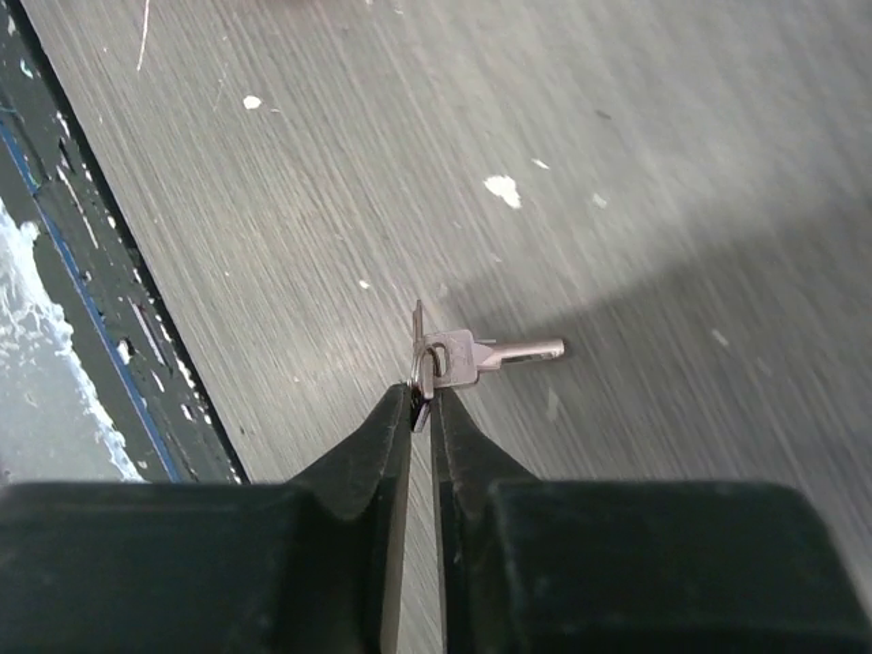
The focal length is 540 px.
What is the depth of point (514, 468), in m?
0.09
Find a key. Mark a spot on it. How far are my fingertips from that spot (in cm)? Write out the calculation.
Where the fingertips would meet: pixel (420, 397), depth ≈ 14.9 cm
Key: pixel (468, 357), depth ≈ 15.4 cm
Ahead = object depth - fingertip depth = 15.4 - 14.9 = 0.5 cm
Right of the fingertips ≈ 1.3 cm
Down from the fingertips ≈ -1.1 cm
Straight-line distance = √(ahead² + right² + down²) = √(0.5² + 1.3² + (-1.1)²) = 1.8 cm
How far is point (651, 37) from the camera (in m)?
0.12
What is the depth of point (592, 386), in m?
0.15
